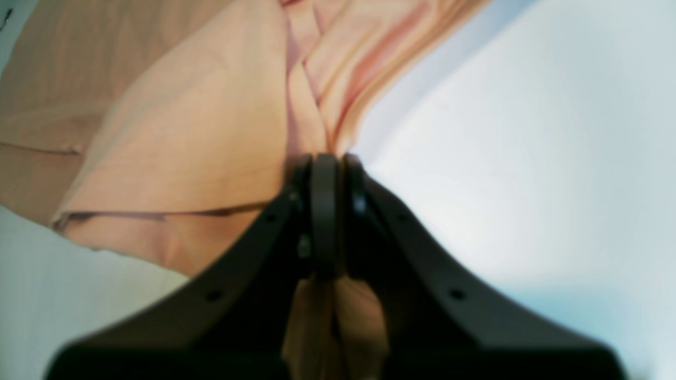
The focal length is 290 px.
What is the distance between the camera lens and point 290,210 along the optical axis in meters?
0.085

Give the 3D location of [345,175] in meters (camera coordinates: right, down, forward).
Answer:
(0.003, -0.005, 0.102)

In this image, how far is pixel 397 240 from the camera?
7.2 cm

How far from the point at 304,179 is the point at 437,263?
52 millimetres

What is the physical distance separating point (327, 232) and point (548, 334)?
5.9 cm

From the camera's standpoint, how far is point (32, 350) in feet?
0.602

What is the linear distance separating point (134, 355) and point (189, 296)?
20 mm

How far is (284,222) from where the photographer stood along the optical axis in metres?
0.080

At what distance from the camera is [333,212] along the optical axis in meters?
0.092

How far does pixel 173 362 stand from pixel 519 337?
4.9 centimetres

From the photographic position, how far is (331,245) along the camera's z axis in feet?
0.303

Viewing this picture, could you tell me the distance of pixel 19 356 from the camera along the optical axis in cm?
18.6

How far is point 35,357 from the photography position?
182 millimetres

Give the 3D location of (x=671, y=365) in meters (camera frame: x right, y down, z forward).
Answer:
(0.108, 0.057, 0.092)

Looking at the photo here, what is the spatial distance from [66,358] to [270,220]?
1.99 inches

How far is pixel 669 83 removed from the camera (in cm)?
10.6

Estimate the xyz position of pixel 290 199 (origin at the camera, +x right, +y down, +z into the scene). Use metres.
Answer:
(-0.014, 0.003, 0.089)
